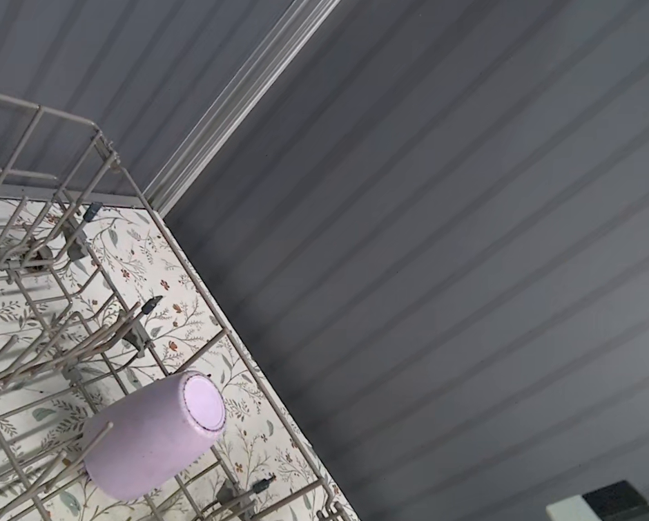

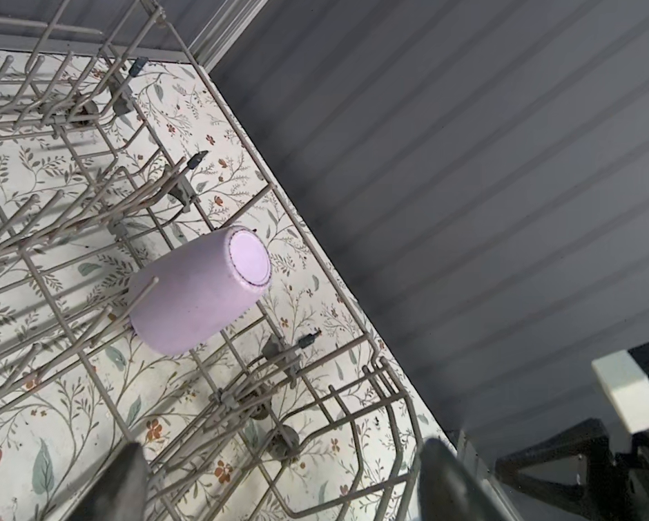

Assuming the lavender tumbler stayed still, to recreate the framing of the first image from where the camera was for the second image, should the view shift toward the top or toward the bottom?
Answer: Toward the top.
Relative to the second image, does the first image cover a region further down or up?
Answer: Up.
